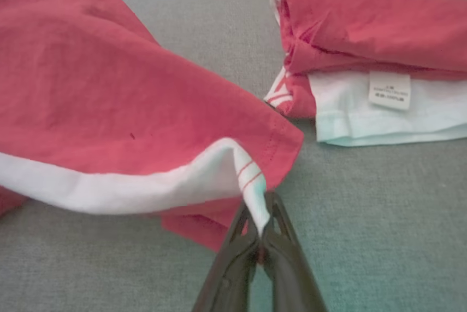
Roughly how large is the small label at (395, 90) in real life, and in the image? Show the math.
Real span ≈ 2.6 cm
Endpoints: (369, 89), (410, 92)
Span in the image = √((410 − 369)² + (92 − 89)²) = 41 px
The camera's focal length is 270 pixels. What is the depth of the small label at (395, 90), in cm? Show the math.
Depth = focal length × real span / span in the image = 270 × 2.6 / 41 = 17.1 cm
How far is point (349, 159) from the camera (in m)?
0.16
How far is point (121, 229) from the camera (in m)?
0.15
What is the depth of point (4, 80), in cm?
14.7
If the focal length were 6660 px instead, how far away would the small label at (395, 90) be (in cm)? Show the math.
Depth = focal length × real span / span in the image = 6660 × 2.6 / 41 = 422.3 cm
